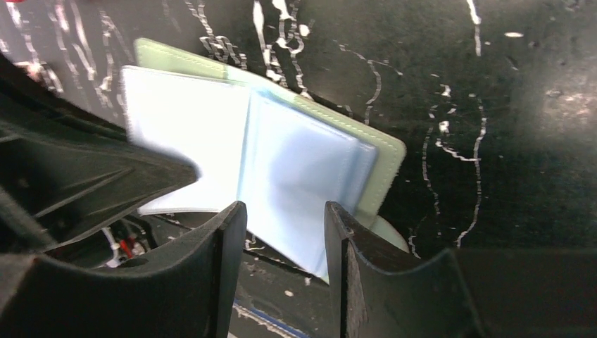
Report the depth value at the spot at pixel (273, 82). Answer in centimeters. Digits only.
15.7

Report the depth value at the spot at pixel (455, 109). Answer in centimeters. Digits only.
11.4

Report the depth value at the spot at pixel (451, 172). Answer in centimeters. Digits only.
12.4

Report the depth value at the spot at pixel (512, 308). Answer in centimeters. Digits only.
3.0

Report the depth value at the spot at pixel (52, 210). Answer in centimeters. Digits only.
15.5

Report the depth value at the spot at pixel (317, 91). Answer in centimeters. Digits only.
14.4

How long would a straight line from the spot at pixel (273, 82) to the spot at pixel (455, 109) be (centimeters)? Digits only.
8.7

